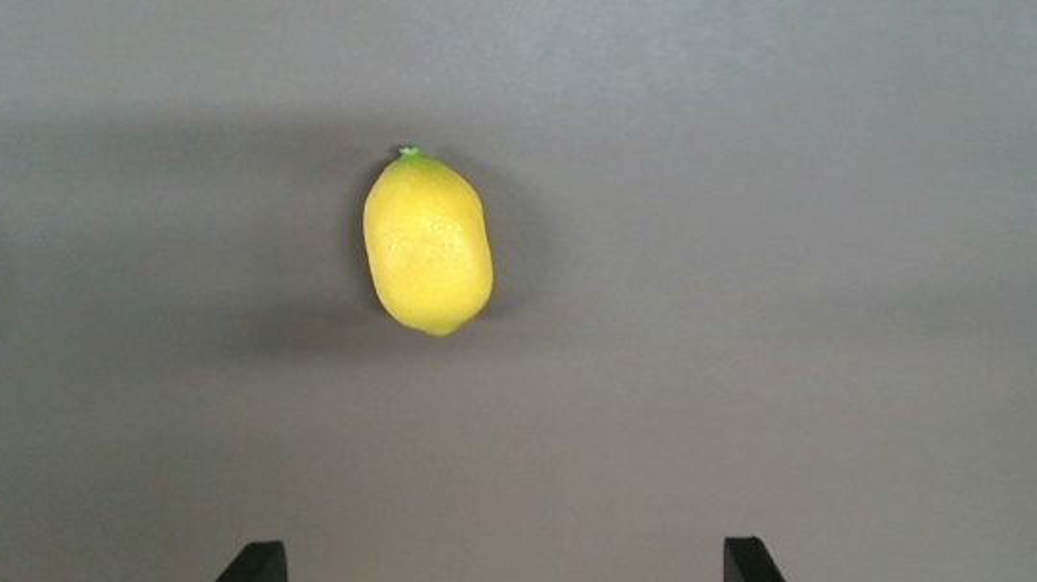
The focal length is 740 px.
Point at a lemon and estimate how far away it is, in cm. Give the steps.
Position in the image: (426, 243)
Opposite edges: (408, 145), (443, 335)
Apparent size = sqrt((443 - 408)^2 + (335 - 145)^2) = 193 px
Actual size ≈ 9.4 cm
Distance from the camera = focal length * actual size / apparent size = 740 * 9.4 / 193 = 36.0 cm
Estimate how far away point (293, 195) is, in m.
0.372
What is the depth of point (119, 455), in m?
0.400
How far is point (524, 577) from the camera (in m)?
0.450
